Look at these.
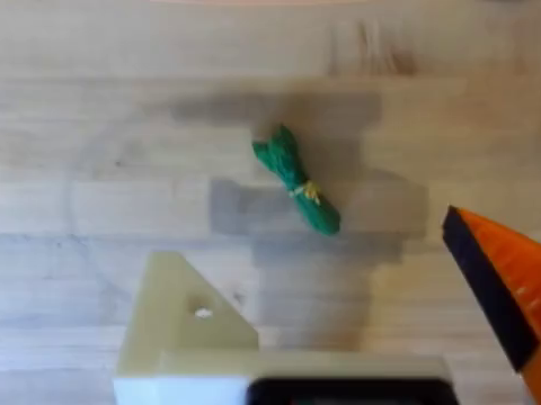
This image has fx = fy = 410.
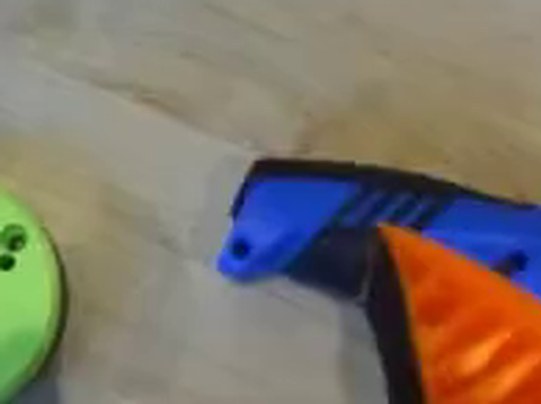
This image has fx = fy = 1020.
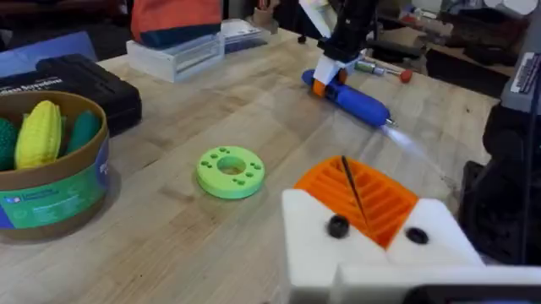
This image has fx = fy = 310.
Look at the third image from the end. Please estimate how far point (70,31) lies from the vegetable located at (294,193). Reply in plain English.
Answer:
My estimate is 22.9 centimetres.
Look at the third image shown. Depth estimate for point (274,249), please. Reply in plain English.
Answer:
About 33.4 centimetres from the camera.
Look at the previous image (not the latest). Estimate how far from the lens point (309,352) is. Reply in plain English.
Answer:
Depth: 36.5 centimetres.
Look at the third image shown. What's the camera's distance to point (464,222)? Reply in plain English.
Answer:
It's 39.9 centimetres away.
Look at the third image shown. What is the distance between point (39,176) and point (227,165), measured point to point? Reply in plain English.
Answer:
~21.5 centimetres
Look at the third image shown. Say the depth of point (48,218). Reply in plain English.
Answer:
It's 28.3 centimetres away.
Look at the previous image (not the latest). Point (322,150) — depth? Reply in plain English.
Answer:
It's about 38.3 centimetres away.
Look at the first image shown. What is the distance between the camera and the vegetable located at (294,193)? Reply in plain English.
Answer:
Maybe 33.8 centimetres.
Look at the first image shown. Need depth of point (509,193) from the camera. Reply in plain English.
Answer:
The camera is 35.9 centimetres from point (509,193).
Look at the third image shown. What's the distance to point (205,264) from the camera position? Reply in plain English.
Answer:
Depth: 30.9 centimetres.
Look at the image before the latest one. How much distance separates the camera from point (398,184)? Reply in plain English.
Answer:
Roughly 35.0 centimetres from the viewpoint.
